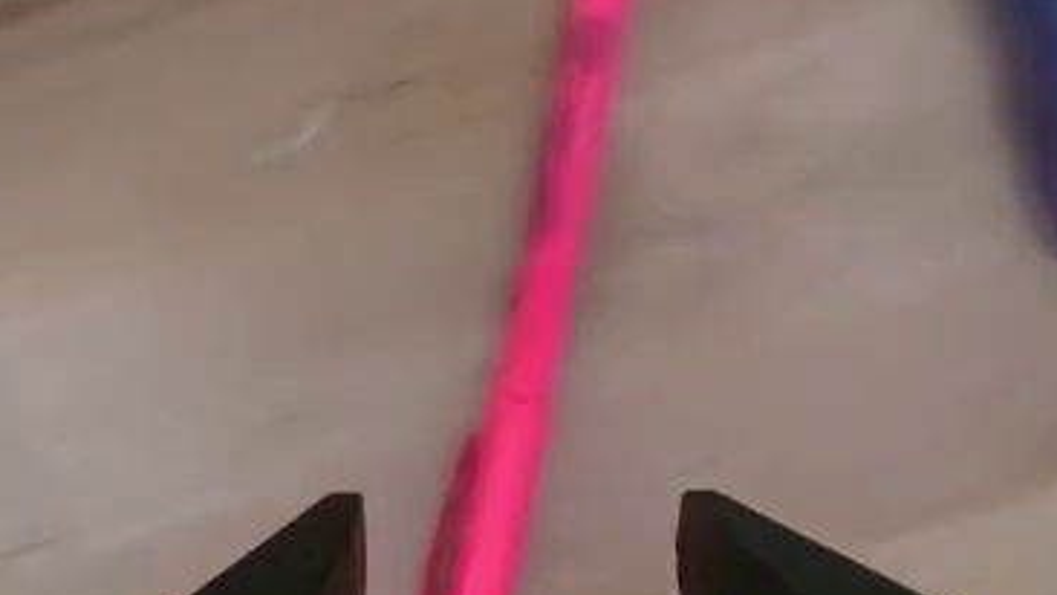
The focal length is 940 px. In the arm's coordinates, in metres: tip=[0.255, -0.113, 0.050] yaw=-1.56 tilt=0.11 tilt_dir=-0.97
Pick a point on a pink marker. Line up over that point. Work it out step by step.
Pink marker: at (477, 547)
Going straight down, the gripper lands at: (471, 391)
Gap right in the picture ~ 0.000 m
Gap up in the picture ~ -0.025 m
Picture right, in the arm's axes = (cos(yaw), sin(yaw)) = (cos(-1.56), sin(-1.56)) = (0.011, -1.000)
Picture up, in the arm's axes = (-sin(yaw), cos(yaw)) = (1.000, 0.011)
Move = gap right * picture right + gap up * picture up = 0.000 * (0.011, -1.000) + (-0.025) * (1.000, 0.011) = (-0.025, 0.000) m
Target = tip + move = (0.255, -0.113) + (-0.025, 0.000) = (0.230, -0.113) m
Length of the move = sqrt((-0.025)**2 + 0.000**2) = 0.025 m
Lined up already (within 0.02 m)? 0.025 >= 0.02, so no
